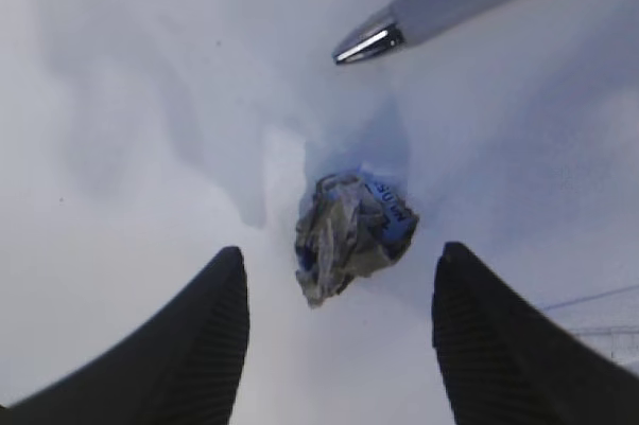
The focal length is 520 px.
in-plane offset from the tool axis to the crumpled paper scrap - Right by 0.4 cm, up by 0.2 cm
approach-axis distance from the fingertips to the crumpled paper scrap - 0.6 cm
